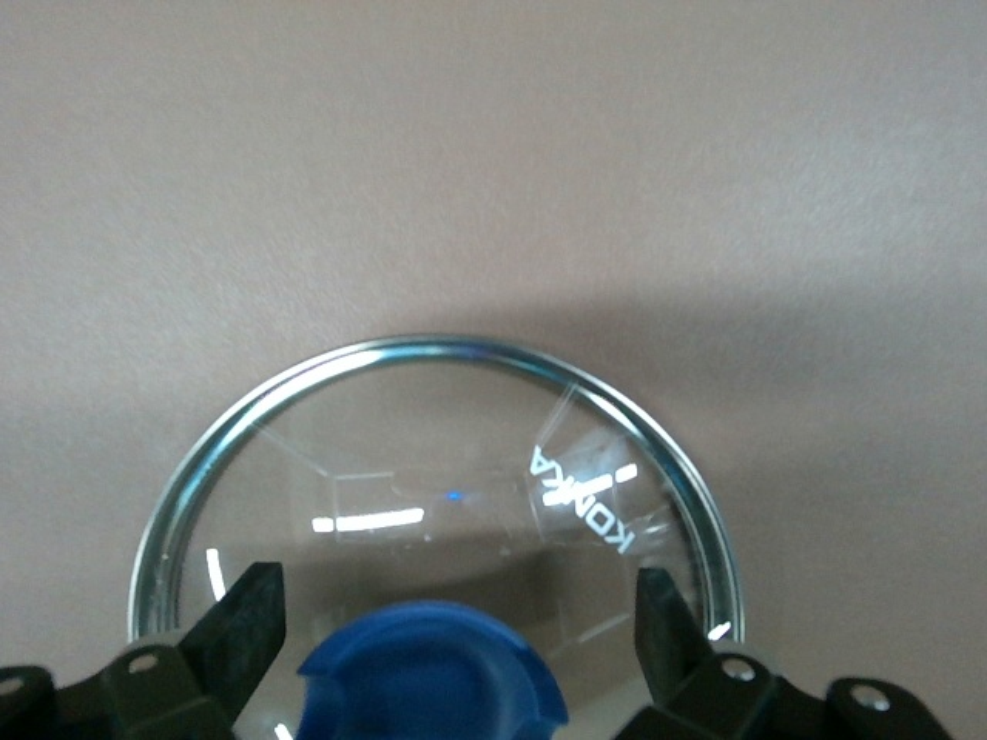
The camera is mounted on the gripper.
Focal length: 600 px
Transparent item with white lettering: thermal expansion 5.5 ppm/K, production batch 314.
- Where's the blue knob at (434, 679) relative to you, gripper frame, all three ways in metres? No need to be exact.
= left by 0.00, down by 0.00 and back by 0.03
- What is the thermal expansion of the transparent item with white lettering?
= 5.5 ppm/K
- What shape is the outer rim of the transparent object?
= circular
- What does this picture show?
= A clear glass lid with a blue knob sits on a plain brownish surface, with two black gripper fingers reaching in from the bottom of the view.
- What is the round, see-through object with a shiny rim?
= a glass lid
